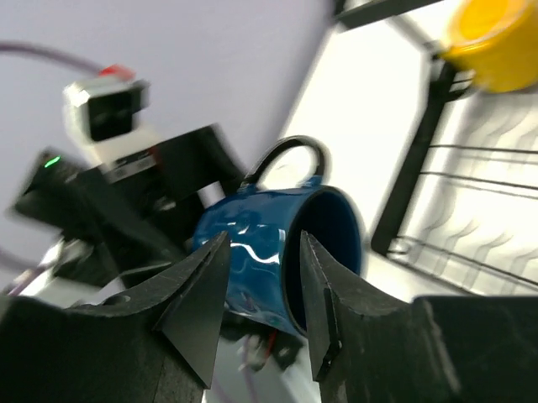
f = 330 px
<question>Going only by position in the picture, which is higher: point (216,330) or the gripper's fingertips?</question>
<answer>In the picture, the gripper's fingertips appear higher than point (216,330).</answer>
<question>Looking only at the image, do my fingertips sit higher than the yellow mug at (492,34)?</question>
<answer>No.</answer>
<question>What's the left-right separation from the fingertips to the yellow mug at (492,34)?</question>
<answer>Roughly 21.3 centimeters to the right.</answer>
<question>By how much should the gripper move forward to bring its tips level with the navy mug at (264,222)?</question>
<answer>Estimated 2.4 centimeters.</answer>
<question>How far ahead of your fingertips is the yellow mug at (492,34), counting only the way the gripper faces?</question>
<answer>About 24.6 centimeters.</answer>
